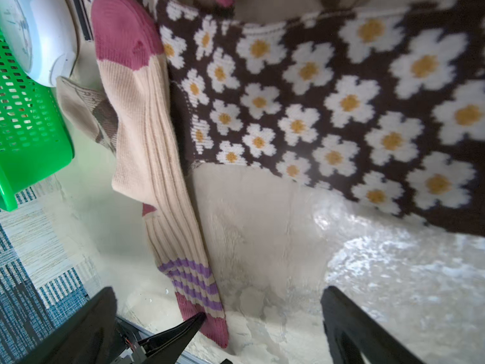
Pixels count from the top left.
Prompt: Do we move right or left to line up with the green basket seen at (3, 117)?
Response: left

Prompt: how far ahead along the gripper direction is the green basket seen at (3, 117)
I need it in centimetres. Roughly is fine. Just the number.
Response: 19

